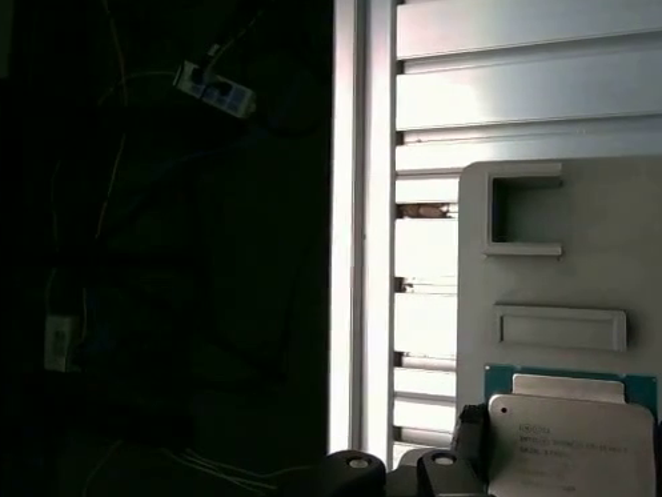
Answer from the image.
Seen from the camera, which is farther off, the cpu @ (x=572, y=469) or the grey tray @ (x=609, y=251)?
That's the grey tray.

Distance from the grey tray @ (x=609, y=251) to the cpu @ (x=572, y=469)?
That's roughly 13 cm.

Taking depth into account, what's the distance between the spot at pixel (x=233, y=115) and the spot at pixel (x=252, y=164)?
The distance is about 13 cm.

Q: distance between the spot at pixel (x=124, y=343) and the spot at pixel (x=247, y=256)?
The distance is about 40 cm.

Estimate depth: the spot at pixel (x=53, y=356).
137 cm from the camera.

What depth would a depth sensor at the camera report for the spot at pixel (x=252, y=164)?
Its depth is about 119 cm.

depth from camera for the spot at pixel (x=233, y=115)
I'd say 121 cm.

